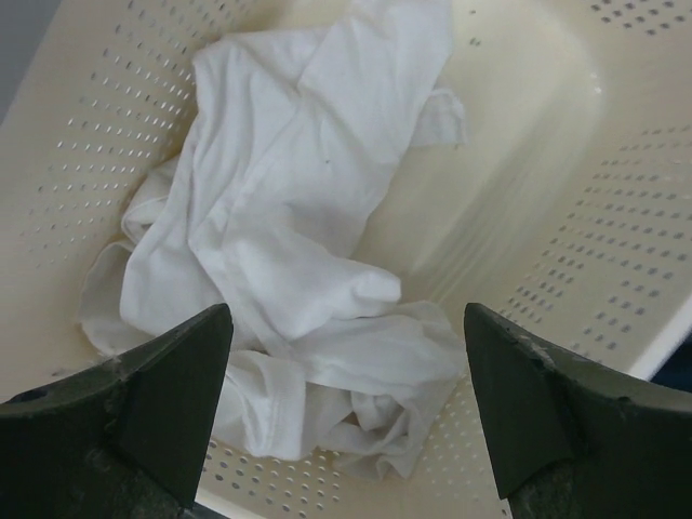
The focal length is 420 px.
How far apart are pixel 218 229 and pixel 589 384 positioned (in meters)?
0.24

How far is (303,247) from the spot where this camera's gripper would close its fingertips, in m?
0.11

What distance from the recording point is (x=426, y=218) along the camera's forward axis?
0.31m

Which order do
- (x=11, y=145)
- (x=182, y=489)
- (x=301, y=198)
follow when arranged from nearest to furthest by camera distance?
(x=182, y=489) < (x=11, y=145) < (x=301, y=198)

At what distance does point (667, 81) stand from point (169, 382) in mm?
302

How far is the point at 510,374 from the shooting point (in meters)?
0.11

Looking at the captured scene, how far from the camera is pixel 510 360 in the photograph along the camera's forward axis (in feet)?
0.35

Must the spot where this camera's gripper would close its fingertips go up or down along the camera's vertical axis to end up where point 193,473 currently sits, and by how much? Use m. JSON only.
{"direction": "down", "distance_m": 0.039}

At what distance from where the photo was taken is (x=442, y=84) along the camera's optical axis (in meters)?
0.28

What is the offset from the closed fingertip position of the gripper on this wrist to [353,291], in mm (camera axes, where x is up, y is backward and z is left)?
(0, -94, -3)

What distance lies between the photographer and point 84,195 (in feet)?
0.66

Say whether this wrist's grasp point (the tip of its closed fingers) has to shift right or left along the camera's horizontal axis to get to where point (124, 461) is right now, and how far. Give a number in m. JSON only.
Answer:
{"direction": "left", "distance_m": 0.041}

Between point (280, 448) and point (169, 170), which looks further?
point (169, 170)

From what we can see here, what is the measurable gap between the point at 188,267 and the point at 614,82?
1.018 ft

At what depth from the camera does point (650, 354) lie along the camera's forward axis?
0.18 meters

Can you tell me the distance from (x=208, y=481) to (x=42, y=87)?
19.6cm

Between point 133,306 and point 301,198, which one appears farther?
point 301,198

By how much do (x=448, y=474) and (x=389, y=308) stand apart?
4.08 inches

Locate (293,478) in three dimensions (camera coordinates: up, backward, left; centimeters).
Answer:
(-13.4, -25.5, 3.6)

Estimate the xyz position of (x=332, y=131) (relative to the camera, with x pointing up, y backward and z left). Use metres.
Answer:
(0.086, -0.284, 0.014)

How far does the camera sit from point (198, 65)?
8.90 inches

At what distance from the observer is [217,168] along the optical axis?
0.863ft

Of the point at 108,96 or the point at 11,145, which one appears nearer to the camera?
the point at 11,145

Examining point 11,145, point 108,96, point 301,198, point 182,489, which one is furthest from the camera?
point 301,198

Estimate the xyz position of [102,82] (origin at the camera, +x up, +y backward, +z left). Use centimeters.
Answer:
(7.1, -16.9, 10.1)

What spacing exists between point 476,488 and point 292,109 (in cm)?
24.6

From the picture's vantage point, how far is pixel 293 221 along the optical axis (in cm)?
28.3
